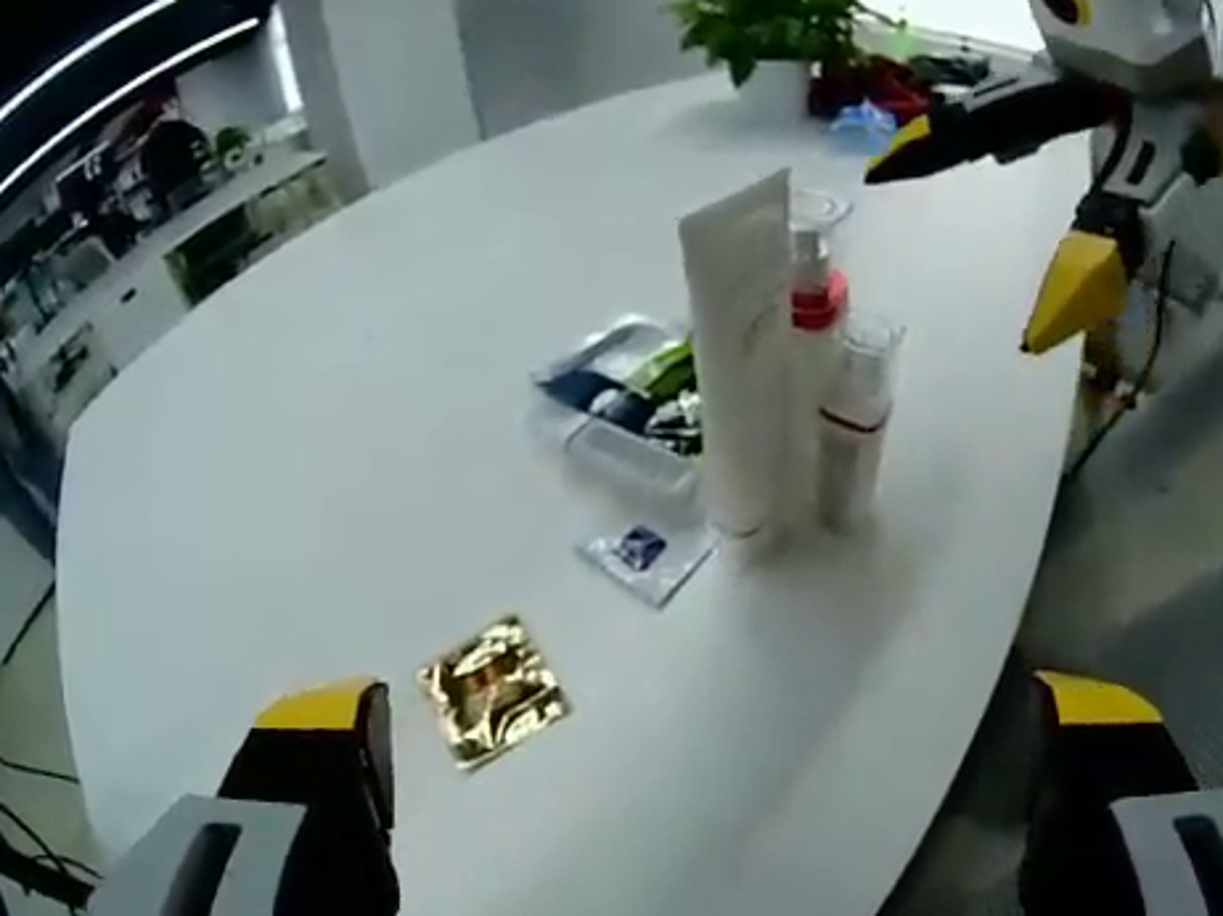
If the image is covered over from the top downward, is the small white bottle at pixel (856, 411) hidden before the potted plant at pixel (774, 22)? no
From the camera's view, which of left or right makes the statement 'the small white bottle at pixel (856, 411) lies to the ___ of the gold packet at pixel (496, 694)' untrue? left
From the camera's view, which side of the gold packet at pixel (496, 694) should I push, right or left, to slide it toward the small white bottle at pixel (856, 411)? left
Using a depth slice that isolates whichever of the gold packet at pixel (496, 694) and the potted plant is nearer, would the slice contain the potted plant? no
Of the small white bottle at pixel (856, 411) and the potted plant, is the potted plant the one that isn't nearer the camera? yes
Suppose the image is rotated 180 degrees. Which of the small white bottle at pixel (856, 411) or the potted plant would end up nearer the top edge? the small white bottle
